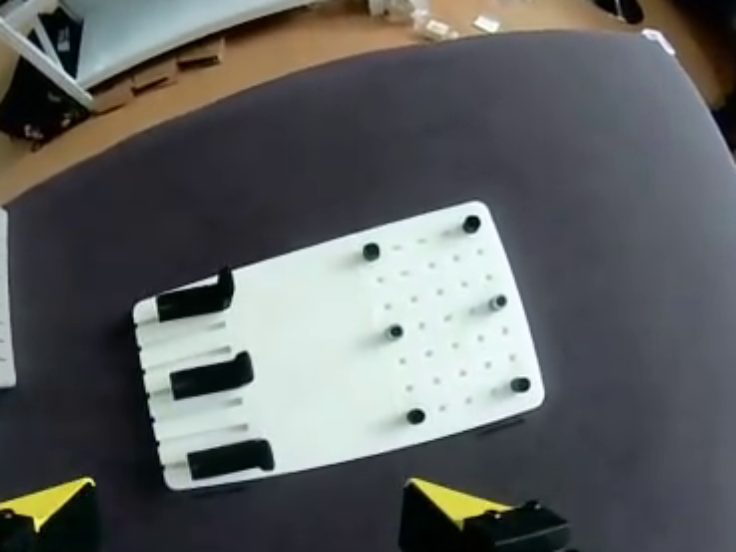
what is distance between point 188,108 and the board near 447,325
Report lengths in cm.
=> 131.9
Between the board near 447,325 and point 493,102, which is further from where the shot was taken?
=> point 493,102
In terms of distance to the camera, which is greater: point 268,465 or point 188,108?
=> point 188,108
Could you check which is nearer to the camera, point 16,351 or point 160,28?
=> point 16,351
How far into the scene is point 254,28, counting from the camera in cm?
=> 135.0
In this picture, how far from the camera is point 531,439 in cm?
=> 28.4
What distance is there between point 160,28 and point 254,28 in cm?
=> 34.1
